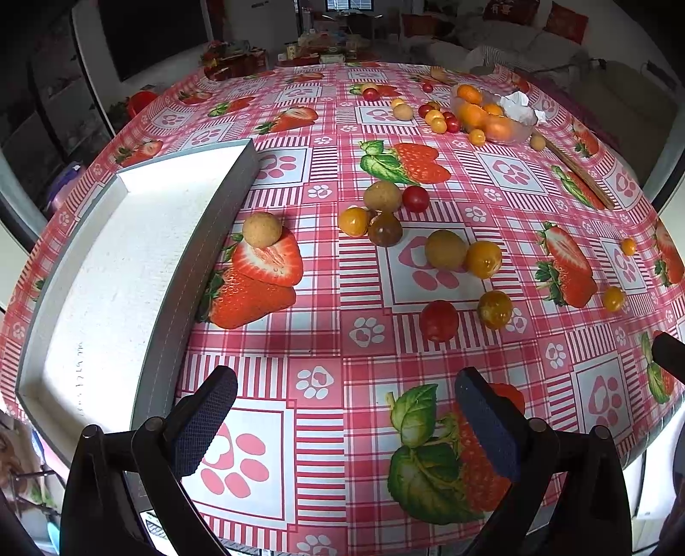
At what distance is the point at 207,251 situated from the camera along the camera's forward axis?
0.159 metres

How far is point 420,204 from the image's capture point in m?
0.181

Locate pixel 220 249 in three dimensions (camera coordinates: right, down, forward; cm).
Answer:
(-9.2, -3.2, 17.8)

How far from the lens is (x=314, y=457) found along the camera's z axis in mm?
114

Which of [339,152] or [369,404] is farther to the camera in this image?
[339,152]

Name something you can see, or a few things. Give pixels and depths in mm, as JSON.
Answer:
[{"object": "tan round fruit", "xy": [445, 249], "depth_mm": 151}, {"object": "grey tray", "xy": [184, 274], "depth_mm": 135}, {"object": "orange tomato", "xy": [483, 259], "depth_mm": 148}, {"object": "glossy tablecloth", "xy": [316, 342], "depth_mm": 146}]

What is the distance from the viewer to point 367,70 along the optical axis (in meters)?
0.432

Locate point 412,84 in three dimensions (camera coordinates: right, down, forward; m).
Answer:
(0.128, -0.401, 0.379)

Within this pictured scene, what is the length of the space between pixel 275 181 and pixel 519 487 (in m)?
0.255

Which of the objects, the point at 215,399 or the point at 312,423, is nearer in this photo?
the point at 215,399

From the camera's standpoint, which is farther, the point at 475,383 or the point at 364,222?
the point at 364,222

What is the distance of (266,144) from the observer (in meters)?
0.255

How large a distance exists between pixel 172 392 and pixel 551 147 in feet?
1.714

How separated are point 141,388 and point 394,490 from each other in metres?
0.136

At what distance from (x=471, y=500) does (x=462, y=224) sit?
0.621 ft

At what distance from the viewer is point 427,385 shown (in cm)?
13.1

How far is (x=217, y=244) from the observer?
171 mm

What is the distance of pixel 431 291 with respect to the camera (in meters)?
0.159
